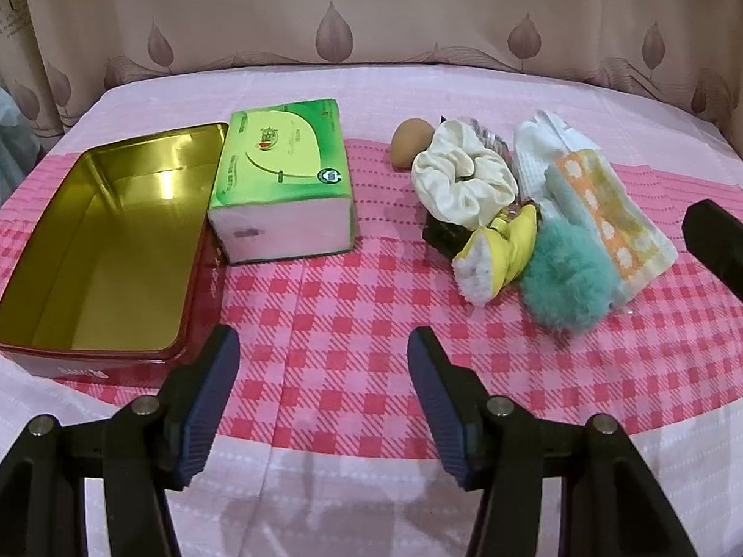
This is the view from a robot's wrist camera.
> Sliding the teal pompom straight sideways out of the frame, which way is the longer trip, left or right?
left
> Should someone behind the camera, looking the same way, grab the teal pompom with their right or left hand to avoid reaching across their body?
right
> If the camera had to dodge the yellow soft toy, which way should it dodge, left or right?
left
